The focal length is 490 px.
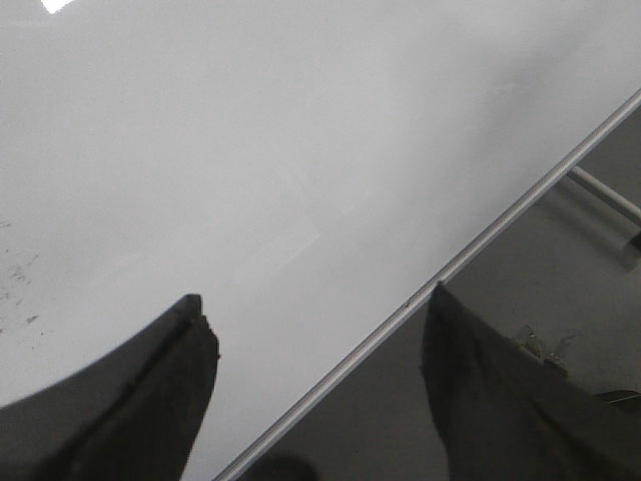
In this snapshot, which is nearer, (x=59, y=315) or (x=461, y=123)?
(x=59, y=315)

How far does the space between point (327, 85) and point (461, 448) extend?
297 mm

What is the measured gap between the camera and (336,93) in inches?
14.17

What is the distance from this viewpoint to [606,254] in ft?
3.935

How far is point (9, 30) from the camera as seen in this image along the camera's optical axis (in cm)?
26.0

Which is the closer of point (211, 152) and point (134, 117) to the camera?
point (134, 117)

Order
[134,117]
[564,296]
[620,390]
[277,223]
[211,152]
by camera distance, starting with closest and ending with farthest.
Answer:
1. [134,117]
2. [211,152]
3. [277,223]
4. [620,390]
5. [564,296]

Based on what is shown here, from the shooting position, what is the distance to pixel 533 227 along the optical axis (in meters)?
1.256

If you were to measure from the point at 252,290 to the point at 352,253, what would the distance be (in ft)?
0.297

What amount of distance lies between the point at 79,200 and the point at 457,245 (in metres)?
0.331

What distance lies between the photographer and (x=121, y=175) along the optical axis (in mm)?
308

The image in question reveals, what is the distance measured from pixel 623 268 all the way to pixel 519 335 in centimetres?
30.4

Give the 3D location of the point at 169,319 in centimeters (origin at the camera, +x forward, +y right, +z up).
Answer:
(9.6, -3.0, -2.0)

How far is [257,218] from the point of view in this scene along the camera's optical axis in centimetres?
36.3

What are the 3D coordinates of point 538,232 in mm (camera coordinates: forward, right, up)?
(1249, 549, -37)

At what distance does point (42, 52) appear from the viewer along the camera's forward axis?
0.884 feet

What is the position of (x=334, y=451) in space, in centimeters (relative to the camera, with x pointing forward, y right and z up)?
(109.1, 2.8, -51.4)

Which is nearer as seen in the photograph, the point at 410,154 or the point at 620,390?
the point at 410,154

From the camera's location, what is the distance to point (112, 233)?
0.316 metres

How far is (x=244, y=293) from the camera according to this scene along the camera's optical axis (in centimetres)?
37.7

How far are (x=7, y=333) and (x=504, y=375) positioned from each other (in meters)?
0.321

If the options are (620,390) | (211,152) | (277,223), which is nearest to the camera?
(211,152)

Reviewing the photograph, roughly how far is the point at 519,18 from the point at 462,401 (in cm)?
40.7
